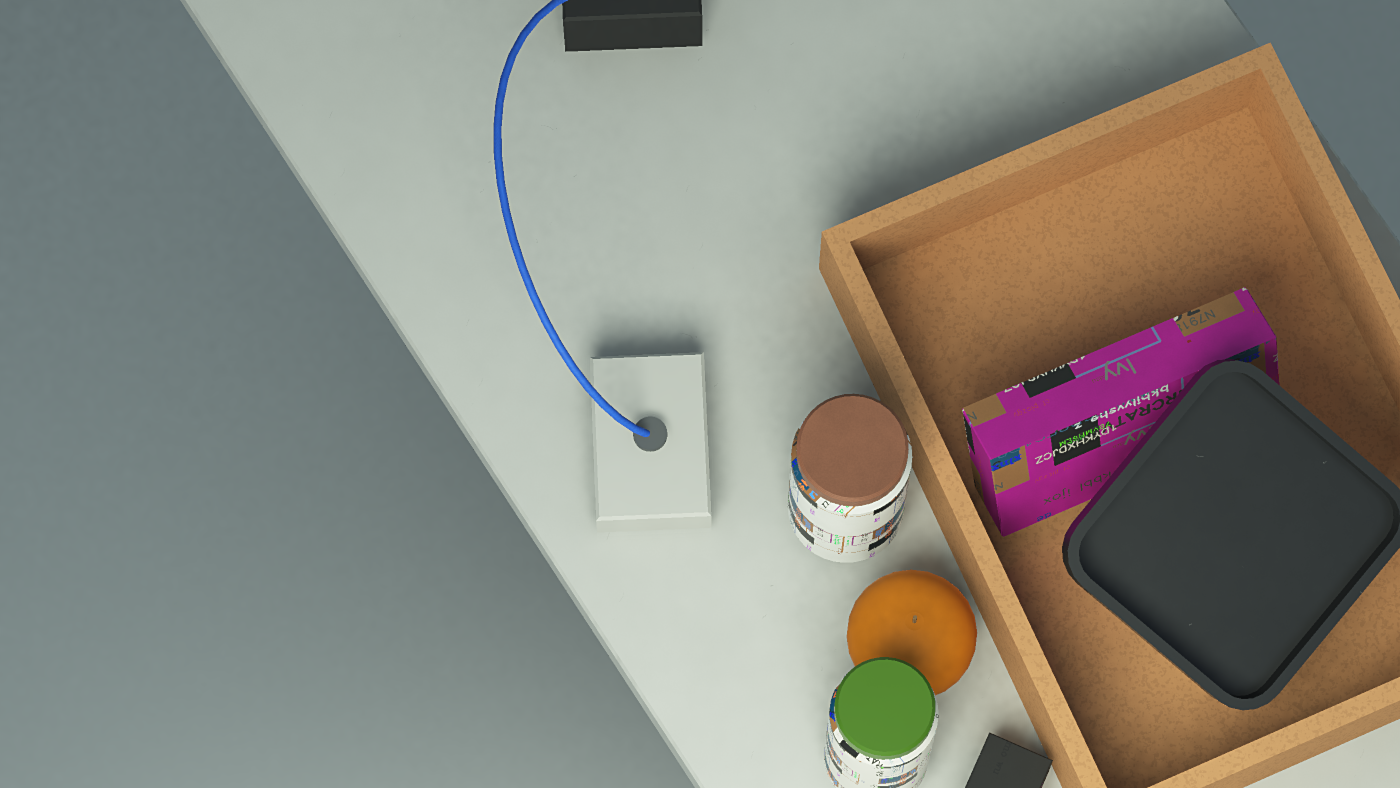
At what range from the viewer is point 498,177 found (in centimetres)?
282.0

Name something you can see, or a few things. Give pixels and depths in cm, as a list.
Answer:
- box [1099,409]: 281.3 cm

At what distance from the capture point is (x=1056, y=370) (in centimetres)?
283.2

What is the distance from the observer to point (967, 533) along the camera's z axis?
2.816 m

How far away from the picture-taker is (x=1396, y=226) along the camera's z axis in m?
3.724

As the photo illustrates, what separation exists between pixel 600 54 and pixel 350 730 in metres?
0.817

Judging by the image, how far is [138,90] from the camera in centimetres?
375.5

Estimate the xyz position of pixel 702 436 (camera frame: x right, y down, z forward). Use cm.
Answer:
(0.2, 2.6, 287.6)

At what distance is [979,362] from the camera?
2920 mm

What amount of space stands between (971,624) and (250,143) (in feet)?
3.626

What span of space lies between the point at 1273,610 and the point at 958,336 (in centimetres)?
26.7

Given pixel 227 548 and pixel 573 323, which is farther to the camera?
pixel 227 548

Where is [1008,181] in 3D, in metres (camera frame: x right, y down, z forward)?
(0.188, -0.129, 2.890)

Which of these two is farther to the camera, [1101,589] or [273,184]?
[273,184]

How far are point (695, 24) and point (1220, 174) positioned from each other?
1.112ft

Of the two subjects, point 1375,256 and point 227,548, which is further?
point 227,548

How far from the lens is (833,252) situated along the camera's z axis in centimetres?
286.3

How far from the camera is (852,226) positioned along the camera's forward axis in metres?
2.868
